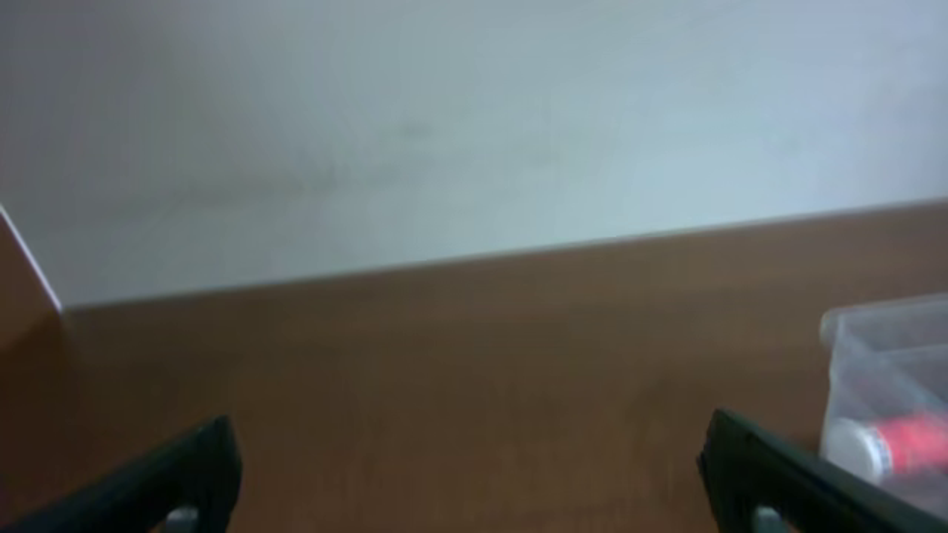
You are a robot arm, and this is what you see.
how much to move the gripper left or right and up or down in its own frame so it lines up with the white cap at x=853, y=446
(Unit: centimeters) right by 21.4 cm, down by 13.6 cm
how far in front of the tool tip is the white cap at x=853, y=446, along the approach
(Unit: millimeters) 127 mm
